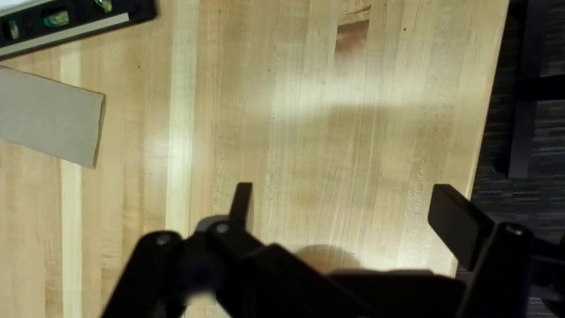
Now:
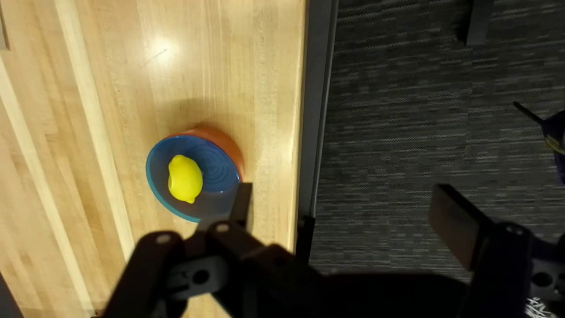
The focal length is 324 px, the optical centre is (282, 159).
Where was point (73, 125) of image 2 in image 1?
hidden
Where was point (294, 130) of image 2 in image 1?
hidden
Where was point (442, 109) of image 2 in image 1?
hidden
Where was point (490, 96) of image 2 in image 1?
[535, 230]
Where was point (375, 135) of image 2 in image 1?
hidden
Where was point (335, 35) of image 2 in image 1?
hidden
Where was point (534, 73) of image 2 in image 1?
out of view
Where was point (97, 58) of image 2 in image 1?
[201, 187]
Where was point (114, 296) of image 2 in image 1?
on the gripper
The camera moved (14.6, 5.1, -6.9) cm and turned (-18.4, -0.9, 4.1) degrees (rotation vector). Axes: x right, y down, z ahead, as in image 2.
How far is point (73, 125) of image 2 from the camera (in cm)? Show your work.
Same point in image 1: hidden, so can't triangulate
Depth: about 45.1 cm
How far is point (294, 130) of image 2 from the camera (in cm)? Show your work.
Same point in image 1: hidden, so can't triangulate
Depth: about 38.0 cm
